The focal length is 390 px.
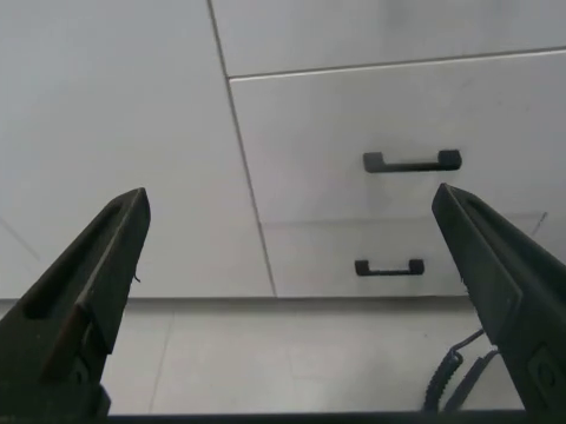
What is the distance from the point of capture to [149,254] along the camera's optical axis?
1.804 ft

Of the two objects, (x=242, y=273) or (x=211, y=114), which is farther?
(x=242, y=273)

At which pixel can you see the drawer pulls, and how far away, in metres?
[412, 167], 0.416 metres

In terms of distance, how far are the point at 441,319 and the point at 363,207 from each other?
1.233ft

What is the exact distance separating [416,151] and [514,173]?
0.129 m

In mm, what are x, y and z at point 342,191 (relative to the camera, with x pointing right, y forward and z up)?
(68, 452, 24)

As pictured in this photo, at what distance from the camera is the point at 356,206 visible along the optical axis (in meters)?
0.474

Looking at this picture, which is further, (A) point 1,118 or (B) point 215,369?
(B) point 215,369

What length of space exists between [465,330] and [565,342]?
0.712 m

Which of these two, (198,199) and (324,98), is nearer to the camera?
(324,98)

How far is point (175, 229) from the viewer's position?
0.501m

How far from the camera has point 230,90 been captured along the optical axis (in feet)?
1.134

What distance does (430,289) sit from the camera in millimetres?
644

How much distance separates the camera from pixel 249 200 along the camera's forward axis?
461 millimetres

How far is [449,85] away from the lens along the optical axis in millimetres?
348

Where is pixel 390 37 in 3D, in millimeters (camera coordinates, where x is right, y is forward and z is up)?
(86, 313, 142)

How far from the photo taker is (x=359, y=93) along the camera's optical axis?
348mm

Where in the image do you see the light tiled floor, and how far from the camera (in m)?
(278, 352), 0.713 m

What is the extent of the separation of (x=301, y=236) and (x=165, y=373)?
42.0 centimetres
